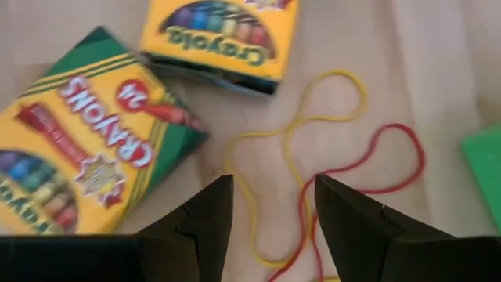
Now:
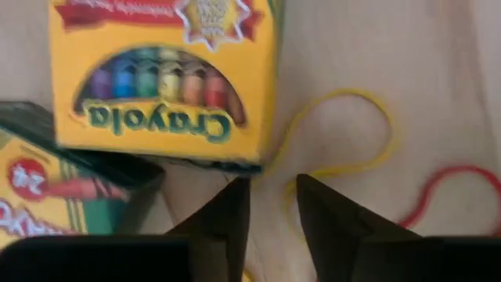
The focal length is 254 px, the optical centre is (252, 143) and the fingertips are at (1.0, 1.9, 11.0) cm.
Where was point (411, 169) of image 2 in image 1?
[365, 123]
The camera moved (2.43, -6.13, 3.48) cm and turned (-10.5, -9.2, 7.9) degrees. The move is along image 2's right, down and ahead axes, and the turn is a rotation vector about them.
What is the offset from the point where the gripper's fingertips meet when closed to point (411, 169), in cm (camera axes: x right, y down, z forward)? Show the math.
In image 1: (365, 123)
Lens distortion: small
Without the rotation = (365, 123) rotated by (10.5, 9.2, -7.9) degrees = (416, 50)
Disparity in y = 50 − 169 = -119 px
Pixels from centre = 50 − 143 = -93 px
Depth = (focal length × move down − pixels from centre × move ahead) ÷ disparity = (254 × (-6.13) − (-93) × 3.48) ÷ (-119) = (-1557.02 − (-323.64)) ÷ (-119) = -1233.38 ÷ (-119) = 10.4 cm
Right of the camera = (x − centre x) × depth ÷ focal length = (411 − 252) × 10.4 ÷ 254 = 6.5 cm
Down from the camera = (y − centre y) × depth ÷ focal length = (169 − 143) × 10.4 ÷ 254 = 1.1 cm
Offset = (right, down, depth) − fingertips = (6.5, 1.1, 10.4) − (1.0, 1.9, 11.0) = (5.5, -0.8, -0.6) cm
Is that point where the fingertips would close? no
